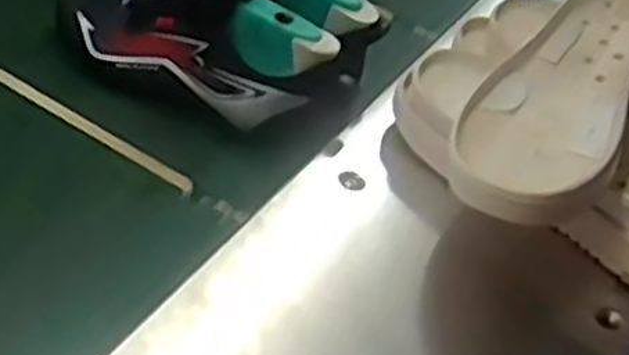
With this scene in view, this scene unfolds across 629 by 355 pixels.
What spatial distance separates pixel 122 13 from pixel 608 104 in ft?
1.17

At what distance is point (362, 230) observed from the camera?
0.60 m

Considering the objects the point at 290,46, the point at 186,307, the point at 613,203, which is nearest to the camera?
the point at 186,307

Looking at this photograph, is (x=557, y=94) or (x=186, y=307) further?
(x=557, y=94)

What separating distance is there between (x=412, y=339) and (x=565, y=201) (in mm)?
121

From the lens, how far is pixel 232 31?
2.126ft

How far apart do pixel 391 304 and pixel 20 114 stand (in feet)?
0.96

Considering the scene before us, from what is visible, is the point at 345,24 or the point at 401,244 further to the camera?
the point at 345,24

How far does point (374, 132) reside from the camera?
0.69 meters

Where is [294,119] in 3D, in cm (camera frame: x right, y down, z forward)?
(-1.5, -4.2, 66.7)

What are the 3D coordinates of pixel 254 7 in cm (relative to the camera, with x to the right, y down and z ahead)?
(-4.2, -11.9, 63.9)

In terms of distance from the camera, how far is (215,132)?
68.7 centimetres

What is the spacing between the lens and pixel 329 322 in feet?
1.77

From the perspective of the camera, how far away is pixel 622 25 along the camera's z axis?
25.40 inches

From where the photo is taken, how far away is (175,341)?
1.590 ft

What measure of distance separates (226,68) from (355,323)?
0.715ft

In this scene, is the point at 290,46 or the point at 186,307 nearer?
the point at 186,307

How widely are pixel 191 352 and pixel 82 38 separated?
0.994 feet

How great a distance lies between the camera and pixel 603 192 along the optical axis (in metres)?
0.57

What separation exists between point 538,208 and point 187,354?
0.21 meters

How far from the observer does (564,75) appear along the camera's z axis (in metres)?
0.62

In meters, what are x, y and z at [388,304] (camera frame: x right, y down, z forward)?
(0.045, 0.077, 0.567)

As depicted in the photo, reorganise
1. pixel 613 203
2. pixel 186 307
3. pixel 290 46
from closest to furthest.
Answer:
1. pixel 186 307
2. pixel 613 203
3. pixel 290 46
